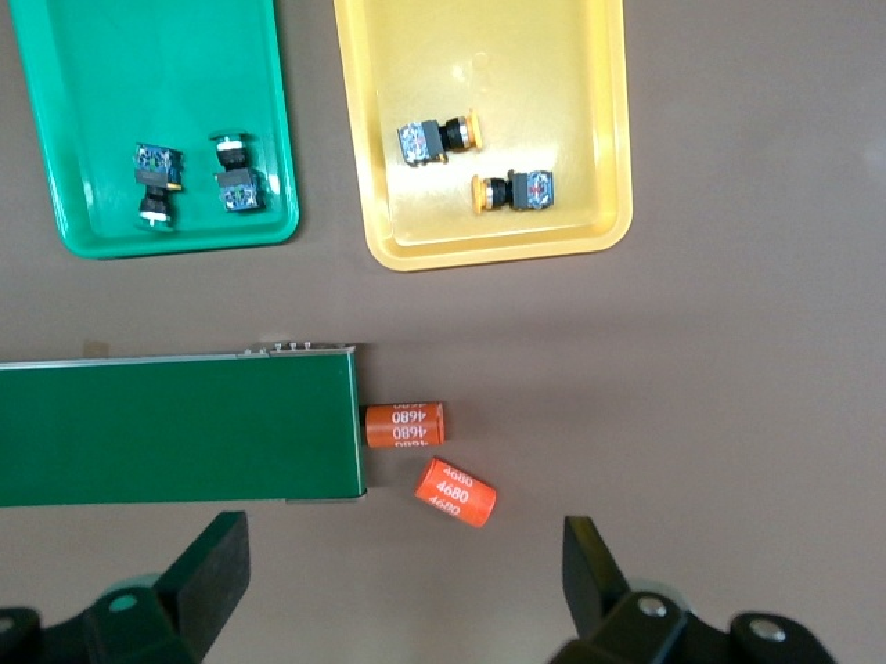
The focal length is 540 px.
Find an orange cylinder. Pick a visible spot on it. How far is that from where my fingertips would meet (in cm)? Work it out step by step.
Where the fingertips would meet: at (411, 529), depth ~ 16.4 cm
Orange cylinder: at (445, 487), depth ~ 57.1 cm
Ahead = object depth - fingertip depth = 57.1 - 16.4 = 40.7 cm
Right of the fingertips ~ 0.9 cm
Down from the fingertips ~ 10.4 cm
Distance = sqrt(ahead**2 + right**2 + down**2) = sqrt(40.7**2 + 0.9**2 + 10.4**2) = 42.0 cm
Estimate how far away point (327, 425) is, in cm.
53.3
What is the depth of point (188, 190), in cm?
56.0
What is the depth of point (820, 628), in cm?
62.9
